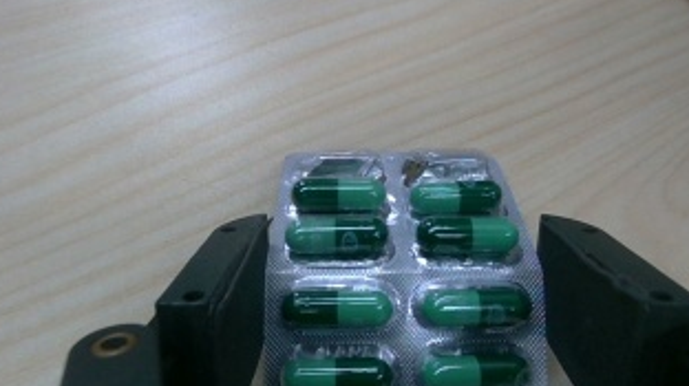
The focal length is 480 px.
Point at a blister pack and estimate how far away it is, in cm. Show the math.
Position in the image: (405, 318)
Opposite edges: (266, 315), (544, 315)
Span in the image = 544 - 266 = 278 px
True span ≈ 5.0 cm
Distance = focal length × true span / span in the image = 480 × 5.0 / 278 = 8.6 cm
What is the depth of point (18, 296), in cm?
11.6
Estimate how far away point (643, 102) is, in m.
0.150
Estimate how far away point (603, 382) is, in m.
0.074
